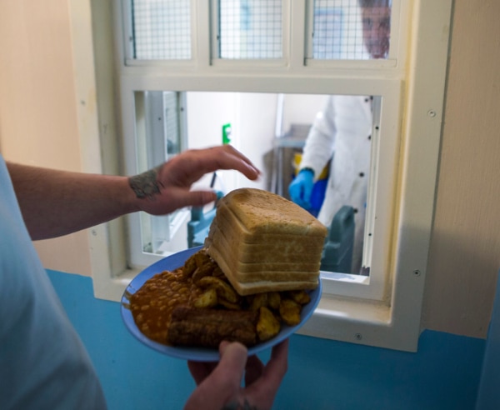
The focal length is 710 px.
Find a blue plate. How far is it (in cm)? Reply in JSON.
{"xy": [197, 352], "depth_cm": 89.1}
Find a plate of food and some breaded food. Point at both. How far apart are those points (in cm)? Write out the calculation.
Plate of food: pixel (227, 287), depth ≈ 94.6 cm
Breaded food: pixel (212, 327), depth ≈ 89.6 cm
Gap across the image ≈ 4.8 cm
Depth gap = 94.6 - 89.6 = 5.0 cm
Distance = √(gap across the image² + depth gap²) = √(4.8² + 5.0²) = 6.9 cm
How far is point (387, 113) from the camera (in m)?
1.134
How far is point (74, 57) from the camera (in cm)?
127.0
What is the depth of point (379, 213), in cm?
118.1
